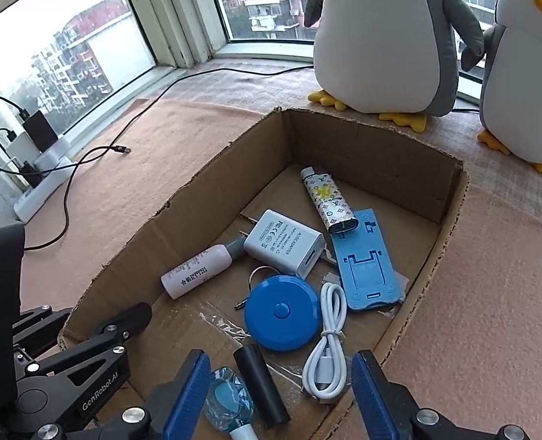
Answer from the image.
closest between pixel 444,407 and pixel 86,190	Pixel 444,407.
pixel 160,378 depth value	19 cm.
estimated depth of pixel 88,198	37 cm.
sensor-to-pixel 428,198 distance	22 cm.
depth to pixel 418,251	21 cm.
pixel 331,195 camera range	23 cm.
